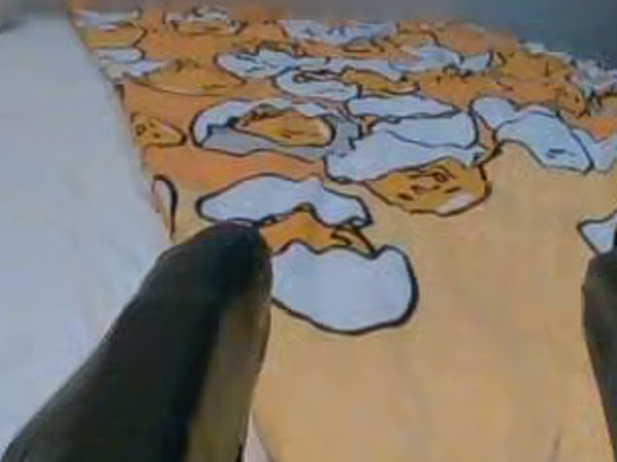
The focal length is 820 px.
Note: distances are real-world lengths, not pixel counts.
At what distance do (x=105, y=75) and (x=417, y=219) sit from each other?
0.517m

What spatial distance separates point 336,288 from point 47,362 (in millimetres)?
177

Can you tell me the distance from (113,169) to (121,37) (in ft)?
1.754

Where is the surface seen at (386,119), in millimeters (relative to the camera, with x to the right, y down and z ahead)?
(87, -123, 892)

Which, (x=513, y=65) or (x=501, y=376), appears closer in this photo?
(x=501, y=376)

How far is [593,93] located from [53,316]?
31.55 inches

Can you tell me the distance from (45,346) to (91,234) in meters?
0.146

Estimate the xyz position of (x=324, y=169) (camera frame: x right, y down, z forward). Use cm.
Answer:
(1.5, -5.5, 72.4)

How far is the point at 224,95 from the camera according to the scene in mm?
942

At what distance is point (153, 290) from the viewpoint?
0.088 meters

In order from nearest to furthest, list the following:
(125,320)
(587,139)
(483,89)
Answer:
1. (125,320)
2. (587,139)
3. (483,89)

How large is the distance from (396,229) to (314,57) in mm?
610

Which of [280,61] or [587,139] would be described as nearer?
[587,139]

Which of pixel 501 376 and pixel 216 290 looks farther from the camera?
pixel 501 376

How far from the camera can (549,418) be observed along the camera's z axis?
41.8 centimetres

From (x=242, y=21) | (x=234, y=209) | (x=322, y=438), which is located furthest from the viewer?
(x=242, y=21)

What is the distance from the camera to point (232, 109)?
2.895ft

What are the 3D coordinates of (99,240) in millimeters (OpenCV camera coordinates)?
(-148, 6, 590)

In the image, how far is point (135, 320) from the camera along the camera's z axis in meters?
0.081

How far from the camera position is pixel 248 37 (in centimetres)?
124.1

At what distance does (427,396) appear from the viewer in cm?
43.1

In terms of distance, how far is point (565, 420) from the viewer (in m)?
0.417

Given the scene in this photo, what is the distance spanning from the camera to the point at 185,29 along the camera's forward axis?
1.249m
